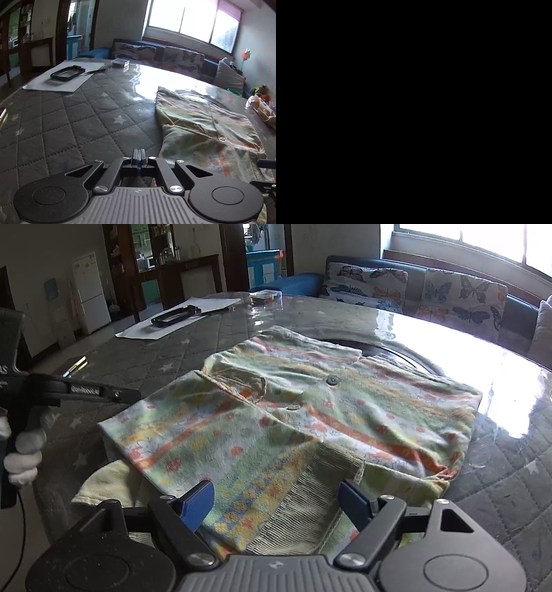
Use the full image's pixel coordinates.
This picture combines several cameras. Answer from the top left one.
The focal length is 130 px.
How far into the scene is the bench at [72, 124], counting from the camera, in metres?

0.201

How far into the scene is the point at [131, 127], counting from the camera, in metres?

0.222

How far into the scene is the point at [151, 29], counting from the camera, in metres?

2.007

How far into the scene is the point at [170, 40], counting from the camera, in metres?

2.090

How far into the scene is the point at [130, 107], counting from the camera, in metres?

0.269

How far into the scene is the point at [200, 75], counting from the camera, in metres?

1.708

